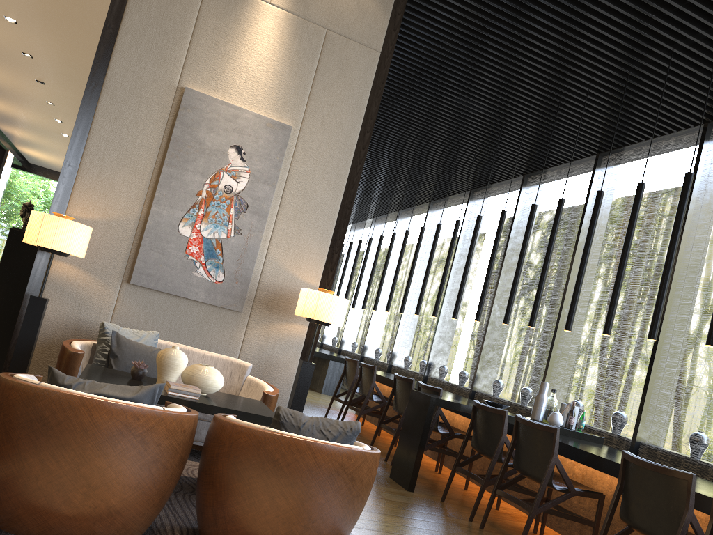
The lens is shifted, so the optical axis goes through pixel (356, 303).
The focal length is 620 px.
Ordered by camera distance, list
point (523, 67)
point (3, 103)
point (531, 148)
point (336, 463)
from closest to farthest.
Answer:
point (336, 463) → point (523, 67) → point (531, 148) → point (3, 103)

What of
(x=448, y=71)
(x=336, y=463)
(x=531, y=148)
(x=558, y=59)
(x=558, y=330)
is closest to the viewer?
(x=336, y=463)

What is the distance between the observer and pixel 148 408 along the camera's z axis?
2.29 meters

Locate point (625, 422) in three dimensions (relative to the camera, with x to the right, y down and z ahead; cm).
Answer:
(264, 116, 604)

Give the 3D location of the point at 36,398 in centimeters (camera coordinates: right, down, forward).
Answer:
(-113, 33, 218)

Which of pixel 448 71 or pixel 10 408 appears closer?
pixel 10 408

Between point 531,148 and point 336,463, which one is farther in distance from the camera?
point 531,148

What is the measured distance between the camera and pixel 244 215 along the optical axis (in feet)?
15.4

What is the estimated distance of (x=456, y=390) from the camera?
9.14 metres

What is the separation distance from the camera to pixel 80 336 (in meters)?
4.38

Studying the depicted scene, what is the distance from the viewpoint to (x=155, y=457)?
2.35 meters

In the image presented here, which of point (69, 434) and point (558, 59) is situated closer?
point (69, 434)

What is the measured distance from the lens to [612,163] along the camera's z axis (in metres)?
7.46

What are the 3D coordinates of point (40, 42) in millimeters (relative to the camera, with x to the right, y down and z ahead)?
(-5041, -4179, 9841)

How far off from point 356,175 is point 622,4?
2360mm

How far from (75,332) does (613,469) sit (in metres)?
3.77

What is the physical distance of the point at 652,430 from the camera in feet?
19.2

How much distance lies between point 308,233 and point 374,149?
4845 mm

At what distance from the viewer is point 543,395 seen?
214 inches

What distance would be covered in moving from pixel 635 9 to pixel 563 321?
11.8ft

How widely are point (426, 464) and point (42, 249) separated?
13.5ft

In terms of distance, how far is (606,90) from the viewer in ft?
19.2

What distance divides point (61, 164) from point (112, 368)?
2000cm
